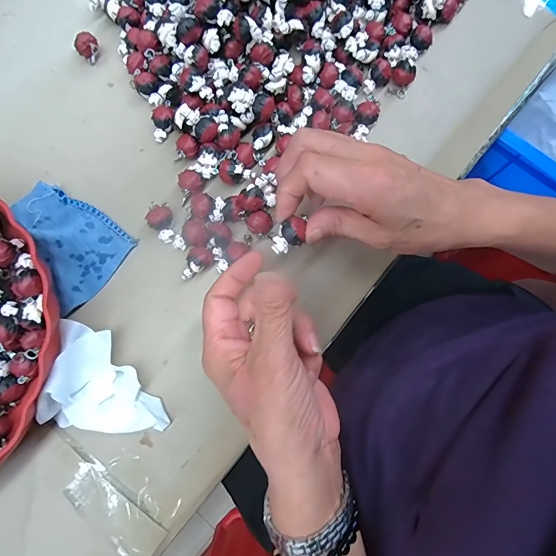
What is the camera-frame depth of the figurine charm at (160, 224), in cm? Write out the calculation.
Edges: (164, 203), (164, 242)
True span across the line of sight ≈ 3.2 cm
Span in pixels = 242 - 203 = 39 px
Focal length ≈ 360 px
Depth = focal length * true span / span in pixels = 360 * 3.2 / 39 = 29.5 cm
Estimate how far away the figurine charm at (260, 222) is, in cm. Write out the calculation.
Edges: (245, 222), (273, 222)
True span across the line of sight ≈ 2.2 cm
Span in pixels = 273 - 245 = 28 px
Depth = focal length * true span / span in pixels = 360 * 2.2 / 28 = 28.3 cm
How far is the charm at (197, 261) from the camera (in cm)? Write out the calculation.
Edges: (181, 276), (212, 254)
True span across the line of sight ≈ 3.1 cm
Span in pixels = sqrt((212 - 181)^2 + (276 - 254)^2) = 38 px
Depth = focal length * true span / span in pixels = 360 * 3.1 / 38 = 29.4 cm
